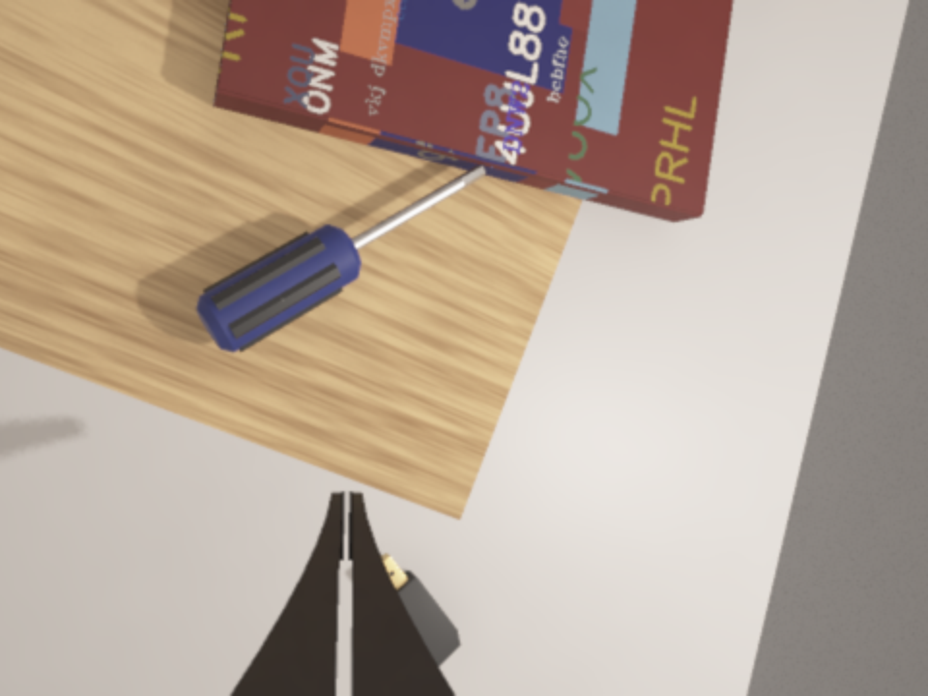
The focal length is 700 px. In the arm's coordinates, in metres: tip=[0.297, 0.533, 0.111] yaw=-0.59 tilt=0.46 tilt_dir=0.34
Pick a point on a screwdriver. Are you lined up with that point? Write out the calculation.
Screwdriver: at (298, 275)
Where the gripper would land: (295, 455)
Error right in the image ≈ -0.004 m
Error up in the image ≈ 0.062 m
Image right, in the arm's axes = (cos(yaw), sin(yaw)) = (cos(-0.59), sin(-0.59)) = (0.831, -0.556)
Image up, in the arm's axes = (-sin(yaw), cos(yaw)) = (0.556, 0.831)
Move = error right · image right + error up · image up = -0.004 · (0.831, -0.556) + 0.062 · (0.556, 0.831) = (0.031, 0.054) m
Goal = tip + move = (0.297, 0.533) + (0.031, 0.054) = (0.328, 0.587) m
Length of the move = √(0.031² + 0.054²) = 0.062 m
Lined up (within 0.02 m)? 0.062 ≥ 0.02, so no
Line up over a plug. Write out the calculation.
Plug: at (424, 613)
Where the gripper would land: (295, 455)
Error right in the image ≈ 0.047 m
Error up in the image ≈ -0.058 m
Image right, in the arm's axes = (cos(yaw), sin(yaw)) = (cos(-0.59), sin(-0.59)) = (0.831, -0.556)
Image up, in the arm's axes = (-sin(yaw), cos(yaw)) = (0.556, 0.831)
Move = error right · image right + error up · image up = 0.047 · (0.831, -0.556) + (-0.058) · (0.556, 0.831) = (0.007, -0.074) m
Goal = tip + move = (0.297, 0.533) + (0.007, -0.074) = (0.304, 0.459) m
Length of the move = √(0.007² + (-0.074)²) = 0.074 m
Already lined up (within 0.02 m)? 0.074 ≥ 0.02, so no
